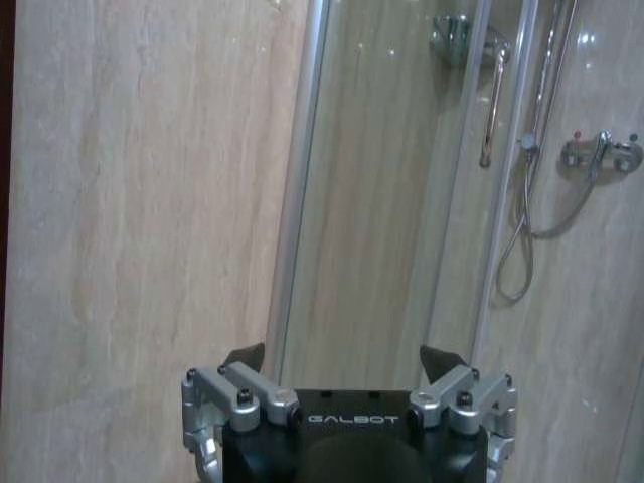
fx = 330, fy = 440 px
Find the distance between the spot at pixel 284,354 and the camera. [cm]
That's 80.3 cm.
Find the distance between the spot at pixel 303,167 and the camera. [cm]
That's 77.0 cm.
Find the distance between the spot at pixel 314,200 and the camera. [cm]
That's 77.1 cm.
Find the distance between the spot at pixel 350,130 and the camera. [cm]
That's 73.2 cm.
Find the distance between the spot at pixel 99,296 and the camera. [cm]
That's 51.4 cm.
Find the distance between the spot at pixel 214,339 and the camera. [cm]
That's 68.0 cm.
